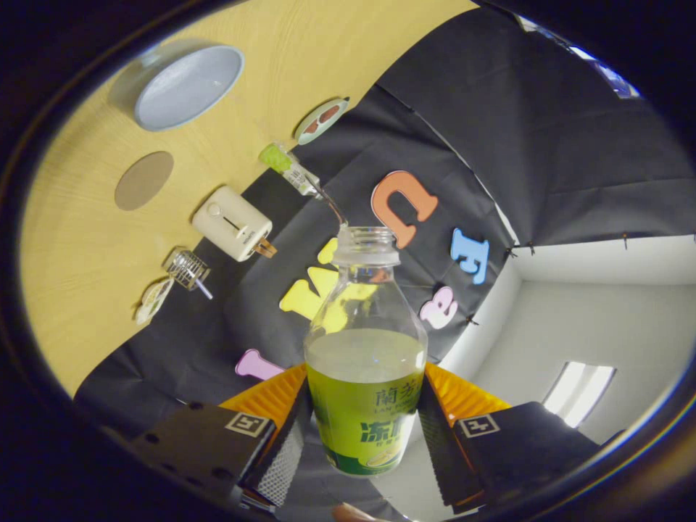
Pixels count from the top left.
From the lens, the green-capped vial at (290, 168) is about 0.489 m away.
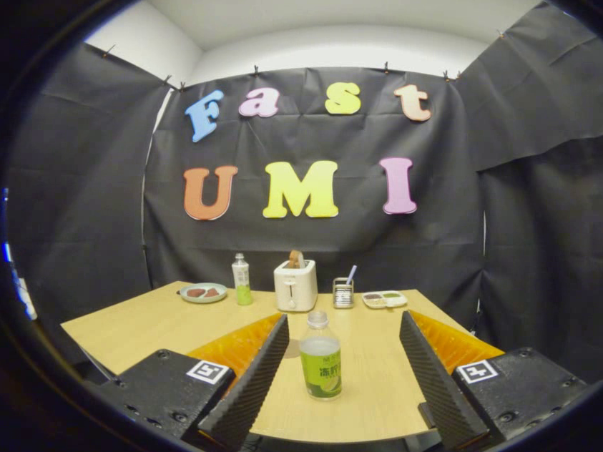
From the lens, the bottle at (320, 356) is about 0.251 m away.
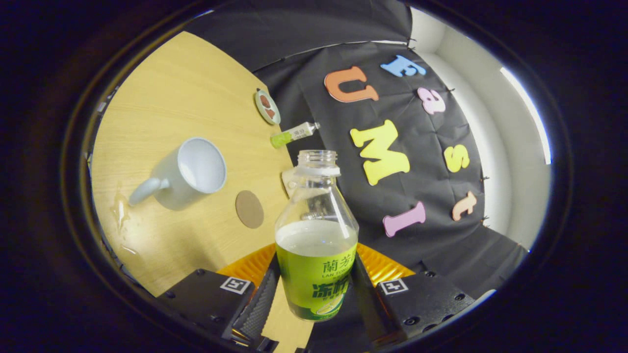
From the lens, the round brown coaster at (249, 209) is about 0.346 m away.
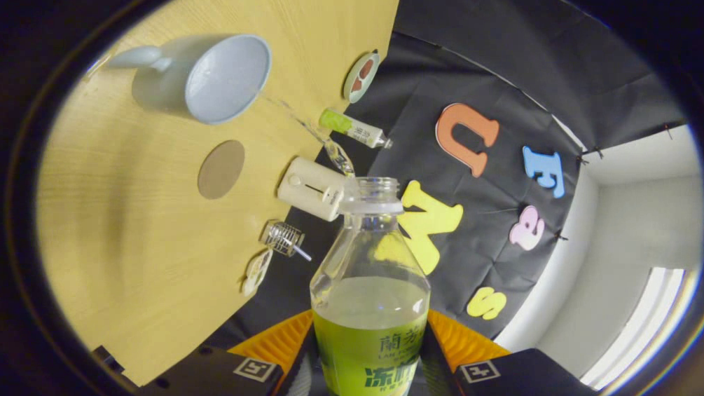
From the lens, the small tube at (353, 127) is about 0.547 m away.
